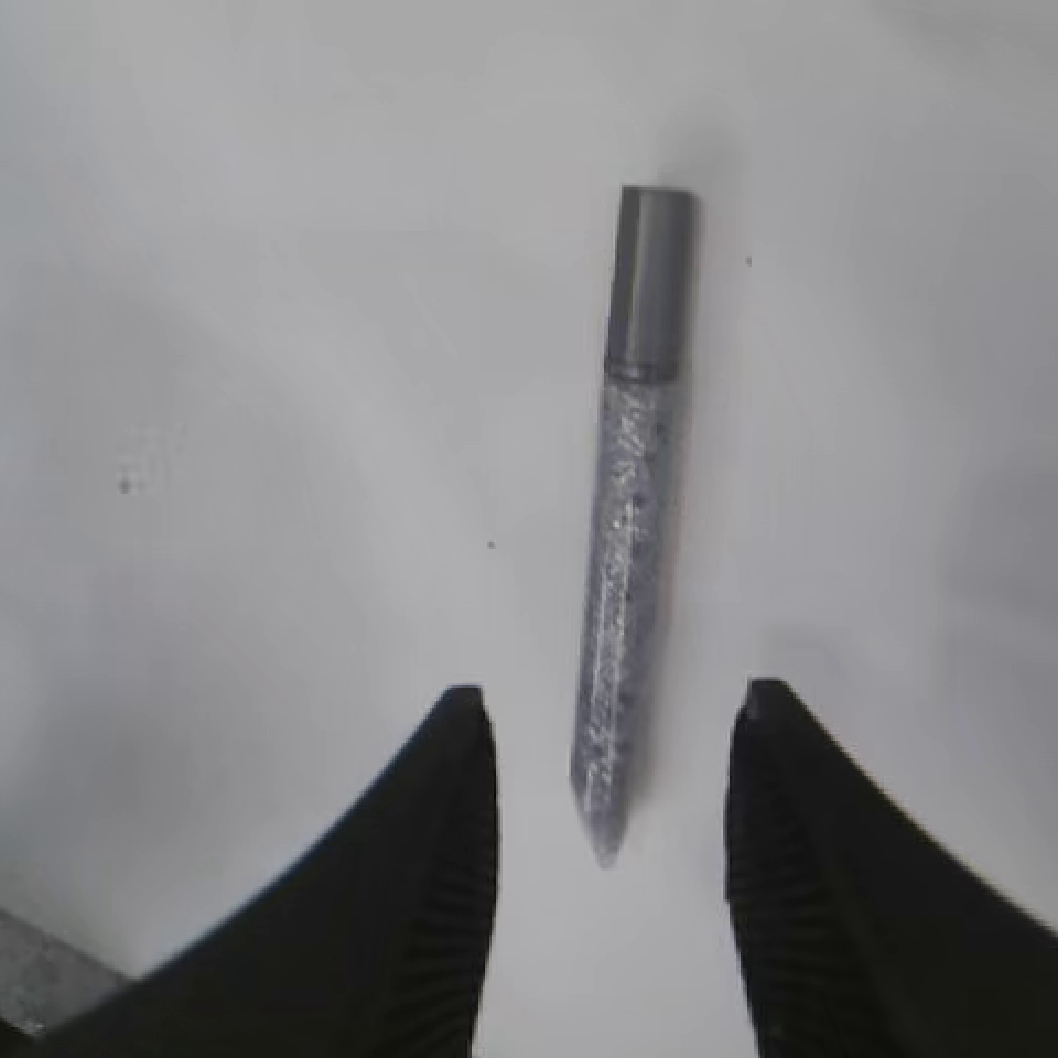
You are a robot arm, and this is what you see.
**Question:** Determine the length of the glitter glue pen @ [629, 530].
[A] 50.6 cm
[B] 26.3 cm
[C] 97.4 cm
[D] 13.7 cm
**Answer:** [D]

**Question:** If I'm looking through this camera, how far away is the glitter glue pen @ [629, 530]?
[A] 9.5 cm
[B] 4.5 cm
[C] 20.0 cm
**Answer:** [C]

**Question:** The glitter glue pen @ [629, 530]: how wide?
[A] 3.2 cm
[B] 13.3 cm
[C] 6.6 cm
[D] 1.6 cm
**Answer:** [D]

